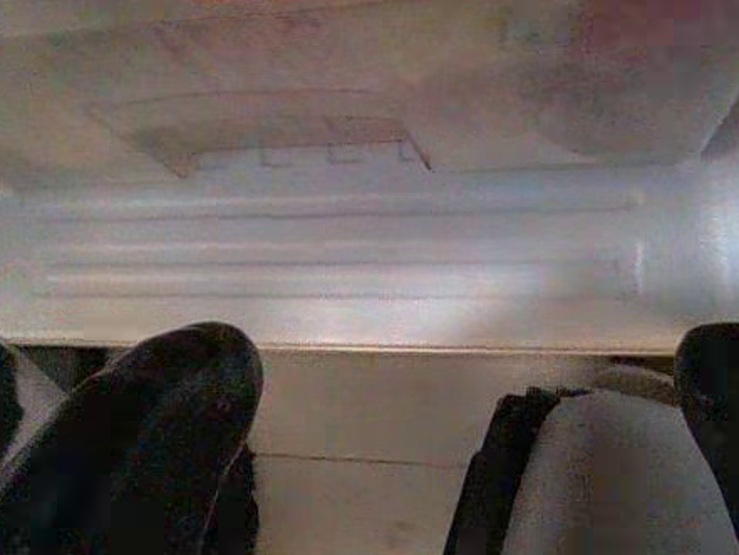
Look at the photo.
Operator: what is distance of the spot at pixel 149,140 to the camera
Give it in centimeters. Reply in plain English.
Robot: Looks like 45.0 cm.
Operator: Please report the distance between the lens and the point at 366,220. Give it in centimeters. Reply in plain English.
Robot: I'd say 47.9 cm.
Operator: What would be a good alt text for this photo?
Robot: A blurry close view of a pale ridged surface, with dark gripper parts along the bottom edge.
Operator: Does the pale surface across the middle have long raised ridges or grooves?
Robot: Yes, long ridges run across it from side to side.
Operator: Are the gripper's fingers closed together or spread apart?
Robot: Spread apart
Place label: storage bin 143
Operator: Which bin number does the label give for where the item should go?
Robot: Bin 143
